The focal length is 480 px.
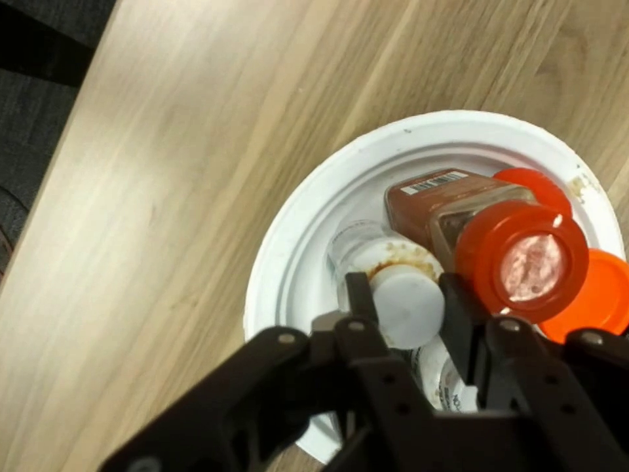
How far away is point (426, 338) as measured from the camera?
0.547 ft

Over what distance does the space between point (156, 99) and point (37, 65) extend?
60.1 cm

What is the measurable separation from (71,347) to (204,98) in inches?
5.95

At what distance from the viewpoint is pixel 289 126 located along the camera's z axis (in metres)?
0.25

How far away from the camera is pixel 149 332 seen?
10.41 inches

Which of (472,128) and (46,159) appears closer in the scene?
(472,128)

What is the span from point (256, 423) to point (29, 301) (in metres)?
0.20

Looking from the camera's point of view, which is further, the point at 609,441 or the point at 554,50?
the point at 554,50

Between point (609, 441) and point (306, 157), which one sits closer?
point (609, 441)

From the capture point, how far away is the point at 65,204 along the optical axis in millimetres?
245

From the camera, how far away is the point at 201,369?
0.27 metres

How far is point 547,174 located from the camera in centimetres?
25.5

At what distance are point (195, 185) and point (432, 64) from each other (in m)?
0.14

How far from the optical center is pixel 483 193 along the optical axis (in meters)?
0.19

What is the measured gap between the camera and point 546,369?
0.10 meters

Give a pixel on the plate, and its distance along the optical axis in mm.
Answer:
[276,269], 245 mm

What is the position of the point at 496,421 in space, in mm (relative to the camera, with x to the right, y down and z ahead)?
(36, 37, 94)

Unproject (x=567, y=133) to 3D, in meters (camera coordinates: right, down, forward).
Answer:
(0.143, -0.058, 0.271)
